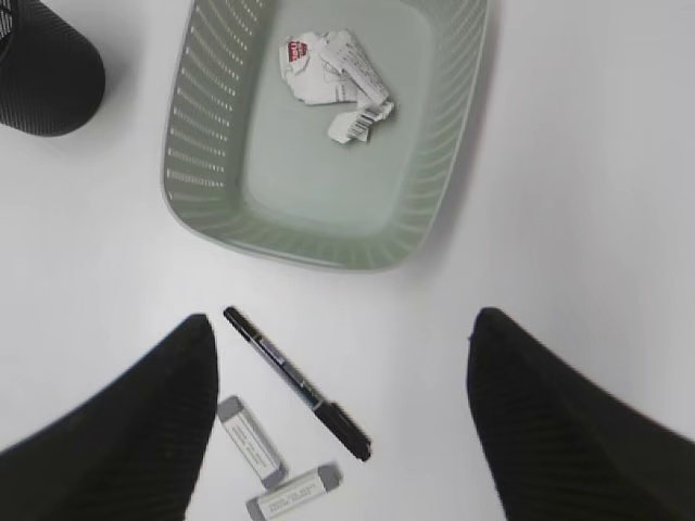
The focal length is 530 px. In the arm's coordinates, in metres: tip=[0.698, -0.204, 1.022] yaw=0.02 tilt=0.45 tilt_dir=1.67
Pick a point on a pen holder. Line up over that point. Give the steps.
Pen holder: pixel (51, 67)
Where the gripper would land: (351, 284)
Gap right in the image ≈ -0.170 m
Gap up in the image ≈ 0.129 m
Image right, in the arm's axes = (cos(yaw), sin(yaw)) = (cos(0.02), sin(0.02)) = (1.000, 0.020)
Image up, in the arm's axes = (-sin(yaw), cos(yaw)) = (-0.020, 1.000)
Move = gap right * image right + gap up * image up = -0.170 * (1.000, 0.020) + 0.129 * (-0.020, 1.000) = (-0.173, 0.126) m
New position = tip + move = (0.698, -0.204) + (-0.173, 0.126) = (0.525, -0.078) m
Length of the move = sqrt((-0.173)^2 + 0.126^2) = 0.214 m
Already lined up (within 0.02 m)? 0.214 >= 0.02, so no
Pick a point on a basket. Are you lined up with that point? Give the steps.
Basket: pixel (258, 181)
Where the gripper would land: (351, 284)
Gap right in the image ≈ -0.064 m
Gap up in the image ≈ 0.070 m
Image right, in the arm's axes = (cos(yaw), sin(yaw)) = (cos(0.02), sin(0.02)) = (1.000, 0.020)
Image up, in the arm's axes = (-sin(yaw), cos(yaw)) = (-0.020, 1.000)
Move = gap right * image right + gap up * image up = -0.064 * (1.000, 0.020) + 0.070 * (-0.020, 1.000) = (-0.065, 0.069) m
New position = tip + move = (0.698, -0.204) + (-0.065, 0.069) = (0.633, -0.135) m
Length of the move = sqrt((-0.065)^2 + 0.069^2) = 0.095 m
Lined up (within 0.02 m)? 0.095 >= 0.02, so no
